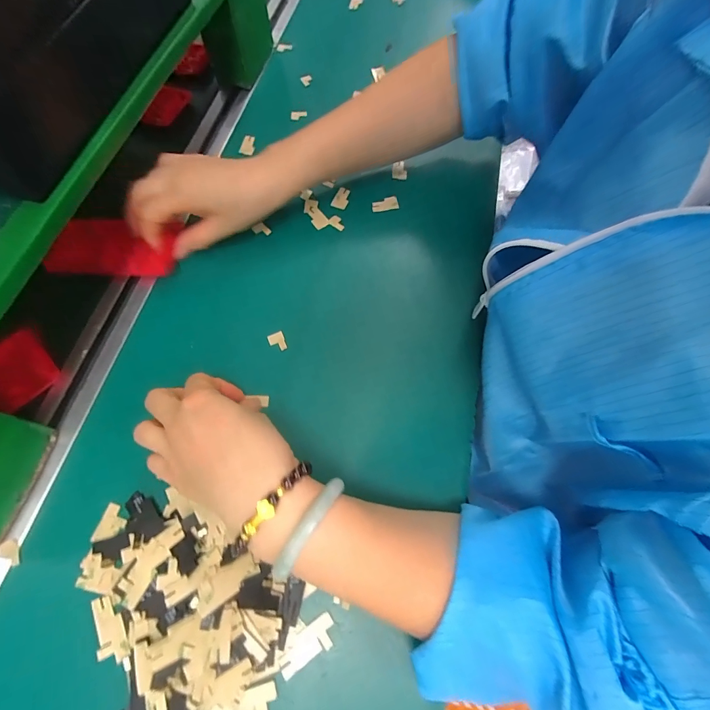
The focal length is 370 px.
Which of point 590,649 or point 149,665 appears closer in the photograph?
point 590,649

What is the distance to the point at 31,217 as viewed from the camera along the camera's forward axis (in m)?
0.237

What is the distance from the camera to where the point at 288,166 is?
326 mm

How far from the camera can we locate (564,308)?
0.224m

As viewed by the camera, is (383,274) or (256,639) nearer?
(256,639)

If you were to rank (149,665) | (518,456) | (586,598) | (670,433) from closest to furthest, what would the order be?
(670,433) < (586,598) < (149,665) < (518,456)

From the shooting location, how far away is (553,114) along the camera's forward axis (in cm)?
28.6

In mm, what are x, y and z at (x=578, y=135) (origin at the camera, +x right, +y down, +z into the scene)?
(162, -159, 268)

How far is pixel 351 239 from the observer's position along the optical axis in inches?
14.81

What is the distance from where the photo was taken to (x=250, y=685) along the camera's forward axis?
0.746ft

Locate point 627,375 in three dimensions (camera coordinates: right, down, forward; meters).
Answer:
(0.139, 0.011, 0.190)

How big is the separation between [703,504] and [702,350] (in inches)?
2.55

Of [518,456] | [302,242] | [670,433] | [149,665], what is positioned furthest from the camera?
[302,242]

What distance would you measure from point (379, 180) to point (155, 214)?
8.88 inches

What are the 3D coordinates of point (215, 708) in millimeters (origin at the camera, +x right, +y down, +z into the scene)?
(-84, 212, 222)

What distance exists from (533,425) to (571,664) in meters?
0.147

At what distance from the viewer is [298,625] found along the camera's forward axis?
0.796 ft

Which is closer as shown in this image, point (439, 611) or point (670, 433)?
point (670, 433)

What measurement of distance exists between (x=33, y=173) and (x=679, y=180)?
0.452 m

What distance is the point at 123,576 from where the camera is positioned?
25.0 centimetres

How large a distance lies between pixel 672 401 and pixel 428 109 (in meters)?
0.306

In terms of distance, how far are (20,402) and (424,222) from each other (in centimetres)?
38.8

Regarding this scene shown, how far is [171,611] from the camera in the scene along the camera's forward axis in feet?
0.789
